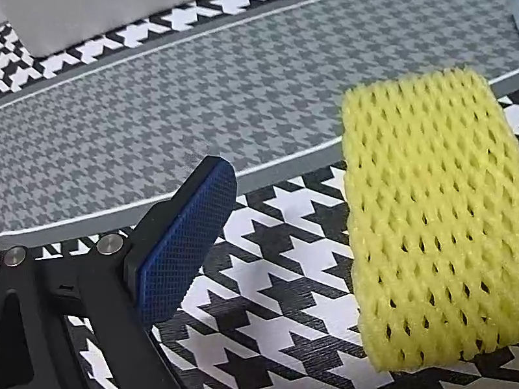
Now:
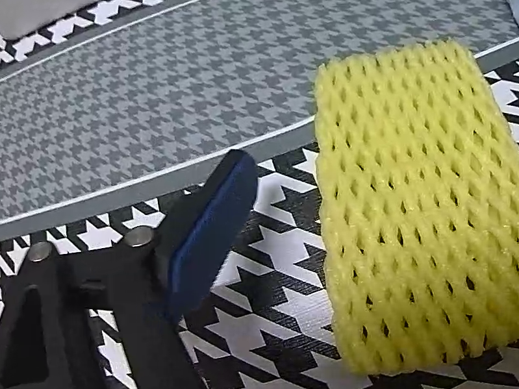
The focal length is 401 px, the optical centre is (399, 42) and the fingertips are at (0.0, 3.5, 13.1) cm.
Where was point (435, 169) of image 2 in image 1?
[453, 184]
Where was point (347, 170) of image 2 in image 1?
[373, 185]
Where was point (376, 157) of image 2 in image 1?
[399, 174]
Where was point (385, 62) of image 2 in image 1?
[407, 88]
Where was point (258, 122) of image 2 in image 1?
[288, 142]
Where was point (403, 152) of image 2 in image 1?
[424, 169]
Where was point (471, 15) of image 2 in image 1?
[485, 44]
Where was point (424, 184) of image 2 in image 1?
[443, 197]
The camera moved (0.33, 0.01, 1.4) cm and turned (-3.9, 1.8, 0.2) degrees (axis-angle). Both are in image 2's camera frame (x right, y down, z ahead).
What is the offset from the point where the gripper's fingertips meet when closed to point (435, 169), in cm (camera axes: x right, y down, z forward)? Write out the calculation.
Match in image 1: (453, 184)
Lens distortion: too large to triangulate
Estimated depth ~ 12.1 cm
Right of the camera ~ 1.1 cm
Down from the camera ~ 4.0 cm
Offset = (right, down, depth) - fingertips = (1.1, 4.0, 12.1) - (0.0, 3.5, 13.1) = (1.1, 0.5, -1.0) cm
If I closed now, would that point be between the fingertips? yes
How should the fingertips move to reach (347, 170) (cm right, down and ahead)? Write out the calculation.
Match in image 1: (373, 185)
Lens distortion: too large to triangulate
Estimated depth ~ 12.1 cm
Right of the camera = (x - centre x) * depth / focal length = (347 - 399) * 12.1 / 401 = -1.6 cm
Down from the camera = (y - centre y) * depth / focal length = (170 - 42) * 12.1 / 401 = 3.9 cm
Offset = (right, down, depth) - fingertips = (-1.6, 3.9, 12.1) - (0.0, 3.5, 13.1) = (-1.6, 0.4, -1.0) cm
If I closed now, would that point be between the fingertips? yes
